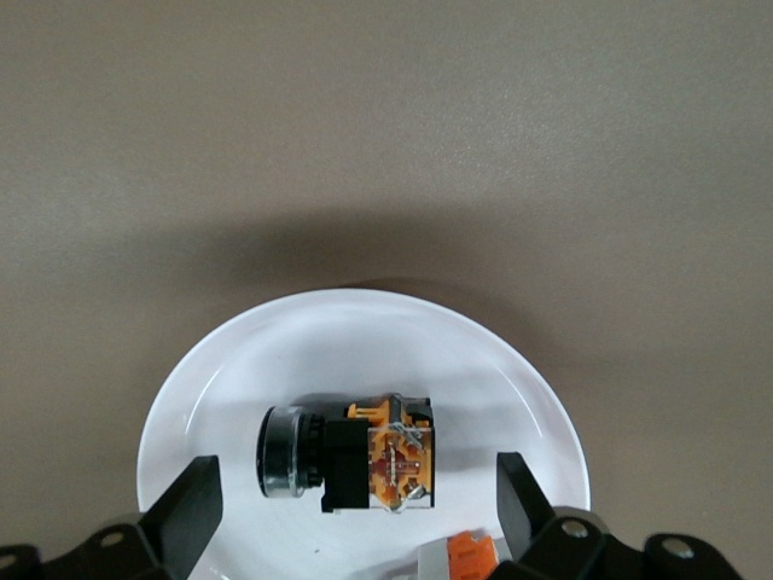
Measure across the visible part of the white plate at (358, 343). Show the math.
Physical span ≈ 17.3 cm
Edge pixels: (139, 504), (533, 369)
Span in pixels = √((533 - 139)² + (504 - 369)²) = 416 px
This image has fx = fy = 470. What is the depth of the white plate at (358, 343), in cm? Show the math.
Depth = focal length · physical span / span in pixels = 470 · 17.3 / 416 = 19.5 cm
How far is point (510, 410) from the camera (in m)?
0.191
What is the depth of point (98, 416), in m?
0.211
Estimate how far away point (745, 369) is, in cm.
18.7
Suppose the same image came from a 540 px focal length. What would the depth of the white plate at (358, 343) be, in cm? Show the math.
Depth = focal length · physical span / span in pixels = 540 · 17.3 / 416 = 22.5 cm
